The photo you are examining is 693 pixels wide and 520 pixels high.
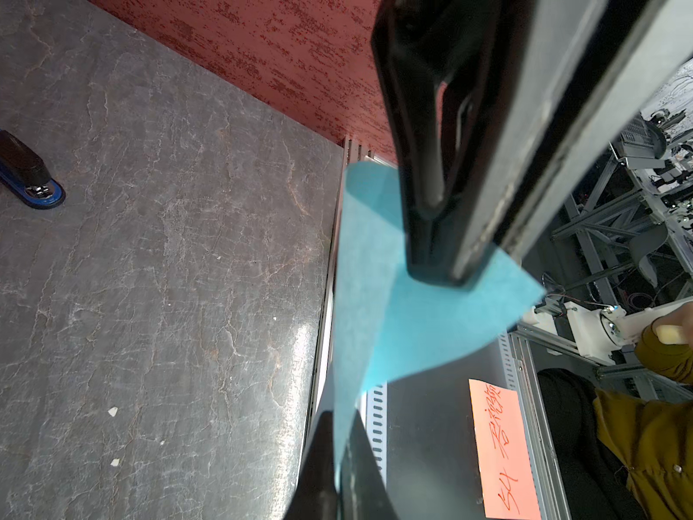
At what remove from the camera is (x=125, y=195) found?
42.5 cm

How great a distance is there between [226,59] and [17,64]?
0.33 metres

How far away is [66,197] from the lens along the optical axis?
1.264 feet

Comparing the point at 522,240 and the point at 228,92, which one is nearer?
the point at 522,240

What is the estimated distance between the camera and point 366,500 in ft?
0.20

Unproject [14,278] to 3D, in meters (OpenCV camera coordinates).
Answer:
(-0.382, 0.020, 0.326)

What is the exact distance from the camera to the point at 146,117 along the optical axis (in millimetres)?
492

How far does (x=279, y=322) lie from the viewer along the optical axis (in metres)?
0.47

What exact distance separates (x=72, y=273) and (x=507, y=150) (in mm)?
479

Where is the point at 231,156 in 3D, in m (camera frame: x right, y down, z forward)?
(-0.219, -0.185, 0.549)

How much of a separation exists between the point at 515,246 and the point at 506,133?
2.4cm

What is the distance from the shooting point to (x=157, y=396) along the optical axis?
35.1 centimetres

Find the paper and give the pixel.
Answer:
(422, 323)

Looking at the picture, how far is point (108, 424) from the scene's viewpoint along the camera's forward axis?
31.9 centimetres

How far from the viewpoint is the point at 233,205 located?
50.9 cm

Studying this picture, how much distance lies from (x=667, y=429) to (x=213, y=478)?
96.0 cm

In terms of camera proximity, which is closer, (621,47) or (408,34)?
(621,47)

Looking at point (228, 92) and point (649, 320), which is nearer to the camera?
point (228, 92)
